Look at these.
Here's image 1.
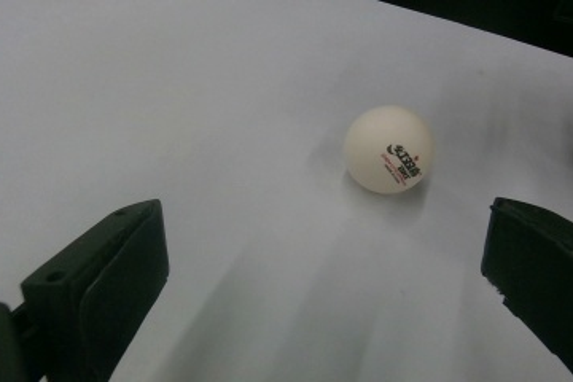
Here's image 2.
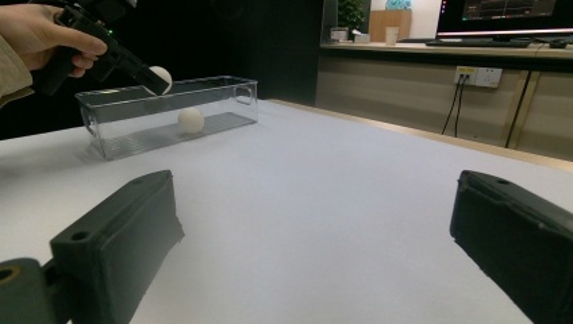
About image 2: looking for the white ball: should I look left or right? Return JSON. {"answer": "left"}
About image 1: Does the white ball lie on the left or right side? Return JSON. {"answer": "right"}
